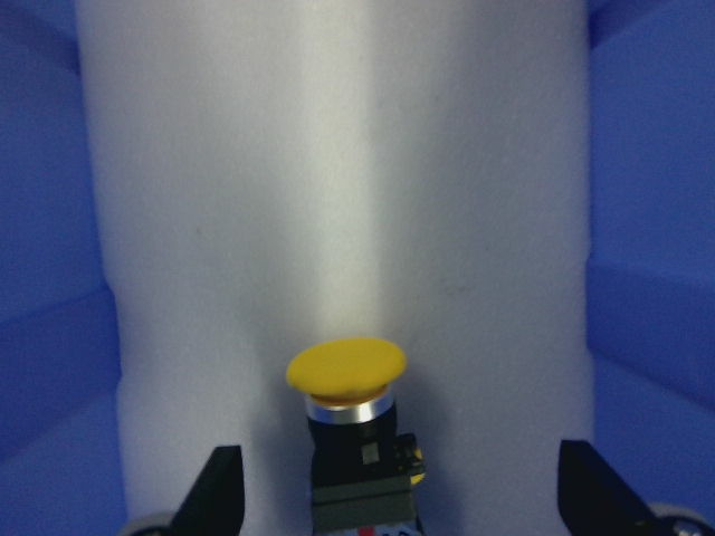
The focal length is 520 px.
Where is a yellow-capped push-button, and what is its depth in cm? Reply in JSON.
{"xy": [346, 371], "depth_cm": 16.5}
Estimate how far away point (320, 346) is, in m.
0.18
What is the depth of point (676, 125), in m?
0.14
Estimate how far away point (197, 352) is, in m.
0.18
